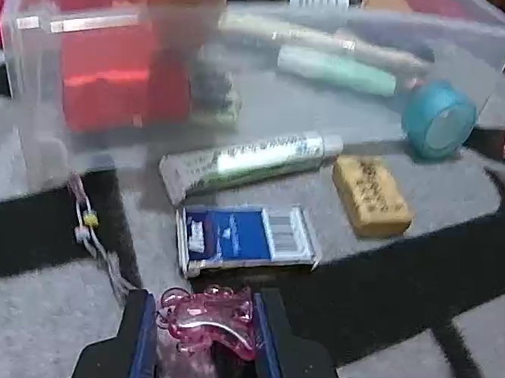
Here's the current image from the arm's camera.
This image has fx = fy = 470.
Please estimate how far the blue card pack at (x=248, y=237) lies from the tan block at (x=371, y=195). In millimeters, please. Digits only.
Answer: 59
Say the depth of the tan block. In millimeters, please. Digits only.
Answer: 187
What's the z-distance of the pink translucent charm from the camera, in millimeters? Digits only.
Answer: 121
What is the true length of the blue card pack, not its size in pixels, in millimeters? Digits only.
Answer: 50
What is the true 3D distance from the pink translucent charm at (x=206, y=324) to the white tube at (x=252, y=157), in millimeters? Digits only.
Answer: 93
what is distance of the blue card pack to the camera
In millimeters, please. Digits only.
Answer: 169
